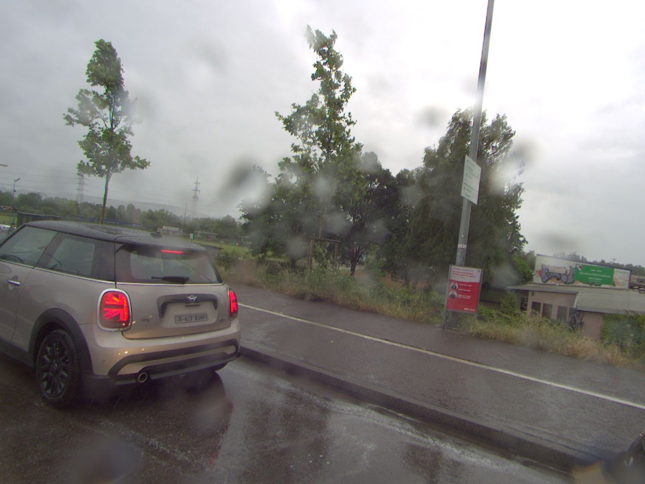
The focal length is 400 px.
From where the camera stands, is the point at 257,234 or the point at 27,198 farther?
the point at 257,234

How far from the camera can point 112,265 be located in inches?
132

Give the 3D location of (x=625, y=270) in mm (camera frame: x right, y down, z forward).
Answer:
(35751, 3156, 45038)

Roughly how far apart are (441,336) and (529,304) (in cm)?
3182

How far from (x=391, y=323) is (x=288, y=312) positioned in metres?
2.05

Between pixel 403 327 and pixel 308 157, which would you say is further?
pixel 308 157

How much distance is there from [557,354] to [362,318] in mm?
3586

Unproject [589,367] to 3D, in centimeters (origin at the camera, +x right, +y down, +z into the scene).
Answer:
(421, 190, 602)

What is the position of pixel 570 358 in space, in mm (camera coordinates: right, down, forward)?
(4192, 1899, 6474)

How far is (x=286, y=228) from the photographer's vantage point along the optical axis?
4159 cm

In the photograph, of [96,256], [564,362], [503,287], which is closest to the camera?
[96,256]

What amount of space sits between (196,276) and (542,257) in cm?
5487

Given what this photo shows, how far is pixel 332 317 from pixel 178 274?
13.7 feet

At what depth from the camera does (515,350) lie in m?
6.67

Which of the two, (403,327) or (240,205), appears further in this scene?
(240,205)

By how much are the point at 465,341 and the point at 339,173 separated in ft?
16.5

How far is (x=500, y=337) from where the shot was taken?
733cm

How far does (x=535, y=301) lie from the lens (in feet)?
112

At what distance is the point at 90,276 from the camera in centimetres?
341

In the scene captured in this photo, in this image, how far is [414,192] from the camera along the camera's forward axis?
33.5 m

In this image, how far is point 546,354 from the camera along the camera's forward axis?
6.63 m

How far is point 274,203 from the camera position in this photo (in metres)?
45.2

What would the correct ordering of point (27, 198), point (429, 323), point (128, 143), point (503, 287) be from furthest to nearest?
point (503, 287) > point (27, 198) > point (128, 143) > point (429, 323)
